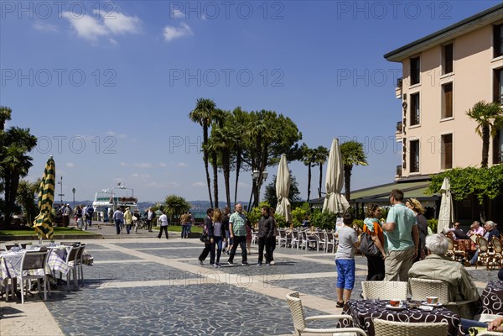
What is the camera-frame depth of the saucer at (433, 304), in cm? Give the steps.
Opposite edges: (421, 303), (442, 304)
Actual span across the line of sight ≈ 20.3 cm
Span in the image = sqrt((442 - 421)^2 + (304 - 303)^2) = 21 px
Focal length ≈ 570 px
Distance = focal length * actual span / span in the image = 570 * 20.3 / 21 = 551.0 cm
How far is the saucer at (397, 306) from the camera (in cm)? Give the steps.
Opposite edges: (385, 306), (405, 306)
Actual span across the line of sight ≈ 18.5 cm
Span in the image = 405 - 385 = 20 px
Distance = focal length * actual span / span in the image = 570 * 18.5 / 20 = 527.2 cm
